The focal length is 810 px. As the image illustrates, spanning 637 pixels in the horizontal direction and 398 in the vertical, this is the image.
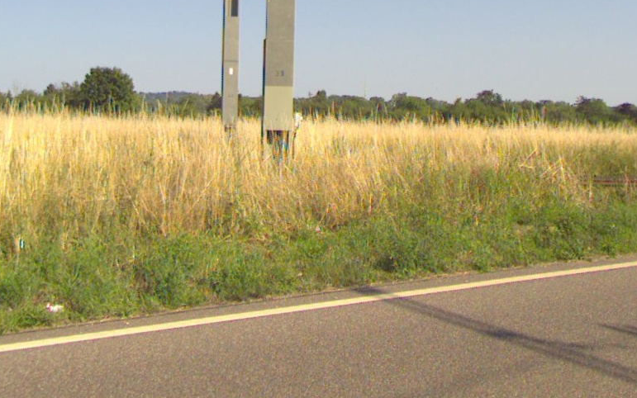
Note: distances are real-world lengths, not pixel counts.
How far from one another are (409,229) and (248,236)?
5.36 feet

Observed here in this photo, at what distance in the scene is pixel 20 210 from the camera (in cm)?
680

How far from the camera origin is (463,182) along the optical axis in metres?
10.1

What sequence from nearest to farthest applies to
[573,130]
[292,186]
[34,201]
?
1. [34,201]
2. [292,186]
3. [573,130]

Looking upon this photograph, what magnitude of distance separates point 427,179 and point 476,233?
1.06 m

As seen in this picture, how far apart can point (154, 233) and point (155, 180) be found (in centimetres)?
143

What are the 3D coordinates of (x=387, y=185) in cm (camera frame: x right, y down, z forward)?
(77, -16, 949)

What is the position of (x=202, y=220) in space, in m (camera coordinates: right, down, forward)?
(-1.15, 0.20, 7.98)

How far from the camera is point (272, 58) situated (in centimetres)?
1029

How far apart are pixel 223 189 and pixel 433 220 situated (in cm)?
236

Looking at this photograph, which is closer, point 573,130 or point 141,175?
point 141,175

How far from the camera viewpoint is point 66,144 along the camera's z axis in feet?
31.4

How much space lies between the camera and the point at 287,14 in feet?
33.7

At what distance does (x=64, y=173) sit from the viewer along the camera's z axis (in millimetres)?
7679

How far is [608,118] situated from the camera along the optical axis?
22709mm

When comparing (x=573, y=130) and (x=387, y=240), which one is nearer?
(x=387, y=240)

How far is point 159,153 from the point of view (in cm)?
968

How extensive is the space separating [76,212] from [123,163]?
1992 millimetres

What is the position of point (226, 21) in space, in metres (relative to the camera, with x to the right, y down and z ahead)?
(-2.20, -4.05, 19.05)

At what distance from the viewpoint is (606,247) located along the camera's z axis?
861 centimetres

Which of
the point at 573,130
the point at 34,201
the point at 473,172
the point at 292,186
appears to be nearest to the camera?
the point at 34,201

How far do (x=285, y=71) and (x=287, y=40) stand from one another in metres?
0.38

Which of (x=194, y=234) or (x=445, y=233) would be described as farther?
(x=445, y=233)
